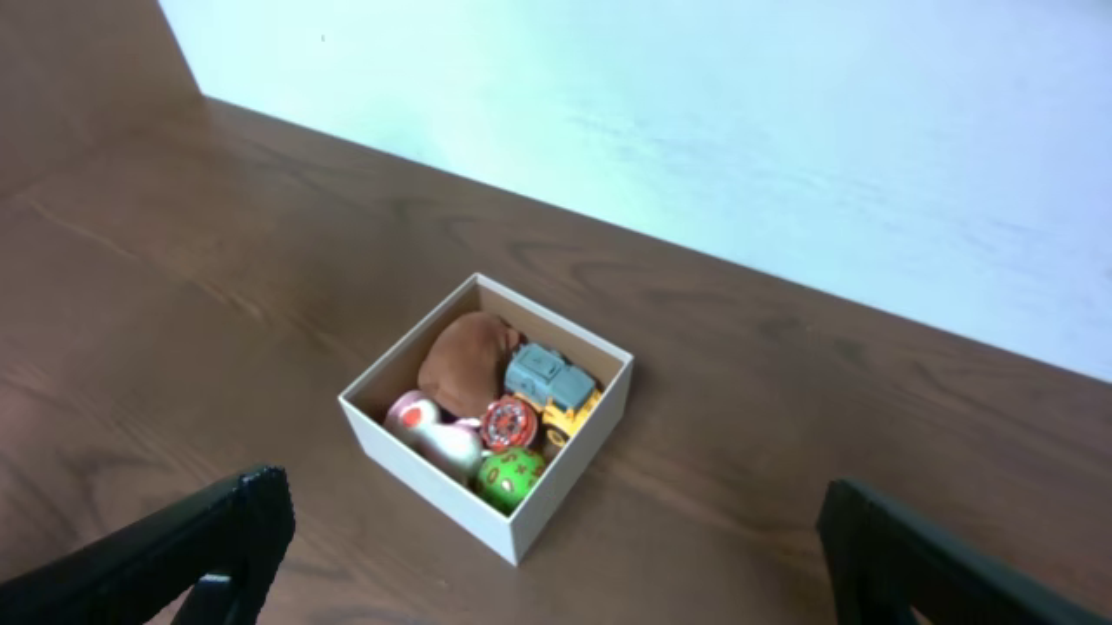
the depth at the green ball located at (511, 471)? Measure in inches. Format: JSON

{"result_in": 18.6}

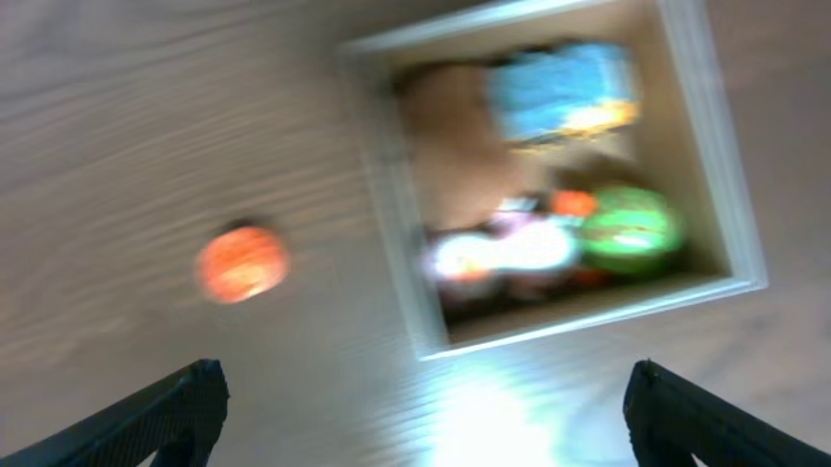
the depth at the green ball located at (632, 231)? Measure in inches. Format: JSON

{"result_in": 10.7}

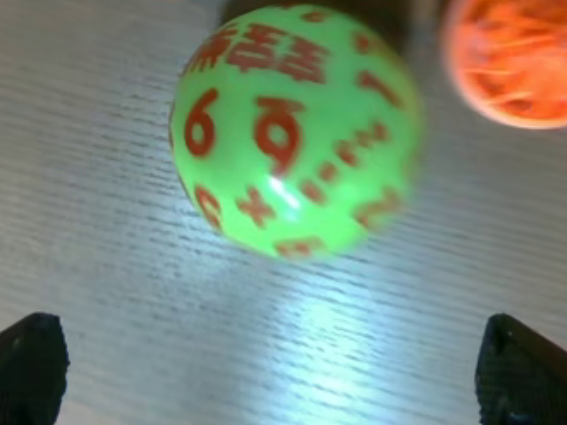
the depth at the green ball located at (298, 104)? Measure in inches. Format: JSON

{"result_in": 4.7}

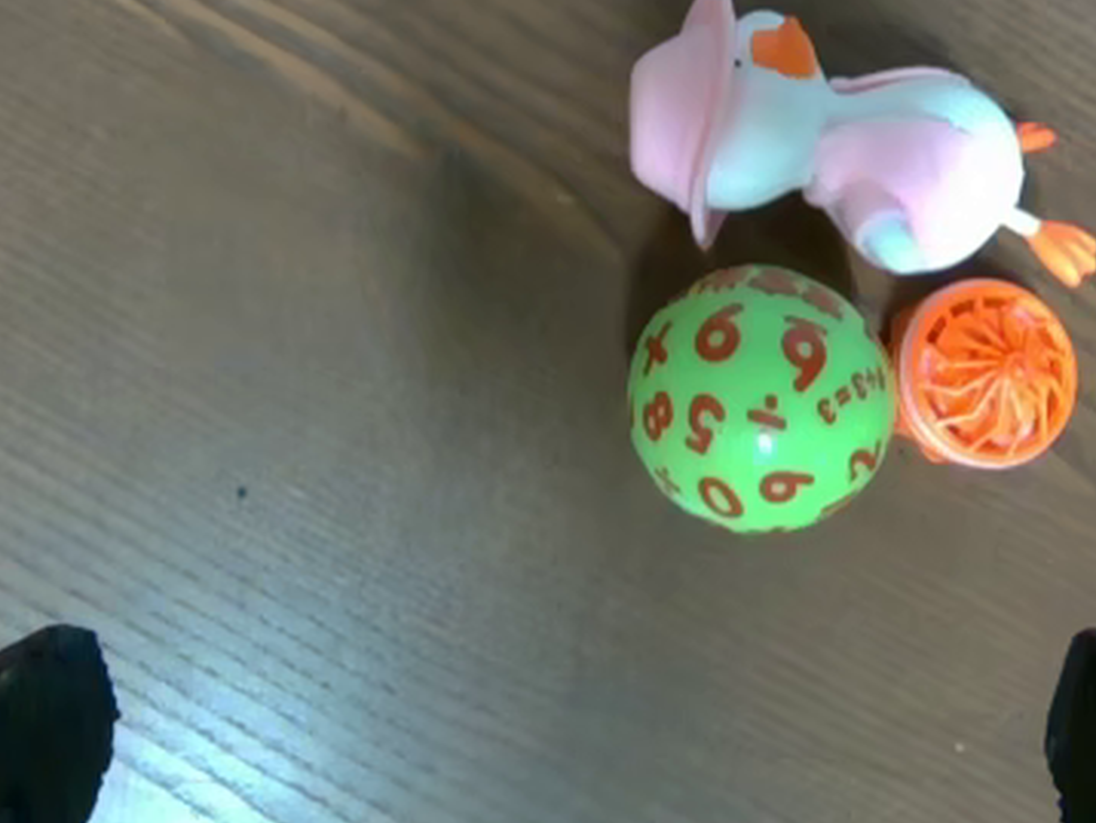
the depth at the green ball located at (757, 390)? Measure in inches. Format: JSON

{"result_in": 8.7}

